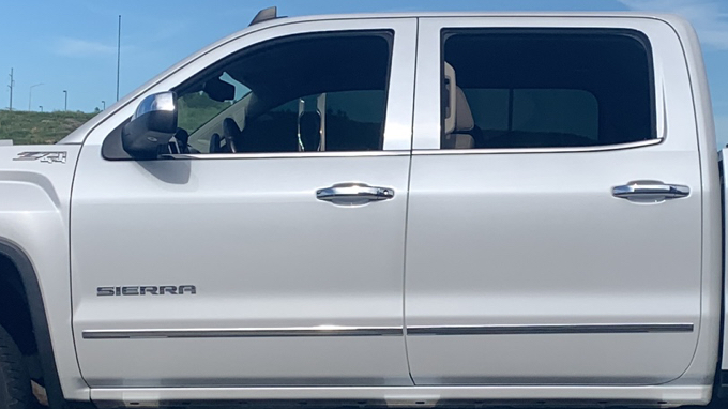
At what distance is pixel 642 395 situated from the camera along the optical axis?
17.4 ft

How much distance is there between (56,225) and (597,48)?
2.37m

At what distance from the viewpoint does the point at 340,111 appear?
5.70m

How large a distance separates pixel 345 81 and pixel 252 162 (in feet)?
1.93

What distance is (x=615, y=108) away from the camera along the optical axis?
560cm

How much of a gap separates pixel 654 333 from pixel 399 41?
63.8 inches

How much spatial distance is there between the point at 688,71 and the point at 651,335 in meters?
1.14

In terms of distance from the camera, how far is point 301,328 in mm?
5325

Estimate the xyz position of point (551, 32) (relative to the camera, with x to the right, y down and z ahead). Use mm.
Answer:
(802, -733, 5706)

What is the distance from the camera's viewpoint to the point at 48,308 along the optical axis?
5.46 meters

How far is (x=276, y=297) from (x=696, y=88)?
1.93 m

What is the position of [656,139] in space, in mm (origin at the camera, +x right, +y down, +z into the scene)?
(1189, -264, 5388)

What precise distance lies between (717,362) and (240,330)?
191 centimetres

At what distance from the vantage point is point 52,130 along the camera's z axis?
19.7 ft

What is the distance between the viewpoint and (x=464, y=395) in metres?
5.33

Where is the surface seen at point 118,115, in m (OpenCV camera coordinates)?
(-1.02, -0.37, 5.70)

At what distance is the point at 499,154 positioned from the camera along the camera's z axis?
213 inches

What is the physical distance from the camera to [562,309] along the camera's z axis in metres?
5.22
